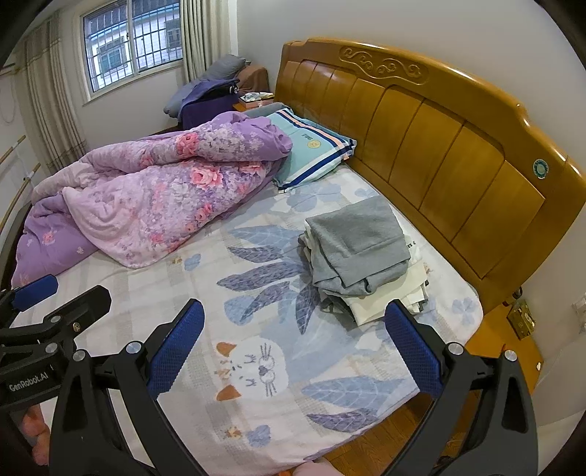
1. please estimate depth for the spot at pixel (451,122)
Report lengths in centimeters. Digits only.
51.4
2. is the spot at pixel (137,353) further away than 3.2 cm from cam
yes
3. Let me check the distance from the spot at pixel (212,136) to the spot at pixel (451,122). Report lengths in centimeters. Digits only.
79.3
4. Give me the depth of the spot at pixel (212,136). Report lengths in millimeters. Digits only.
680
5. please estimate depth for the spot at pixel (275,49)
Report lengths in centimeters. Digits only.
141.1
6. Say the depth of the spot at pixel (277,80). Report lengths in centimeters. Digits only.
130.9
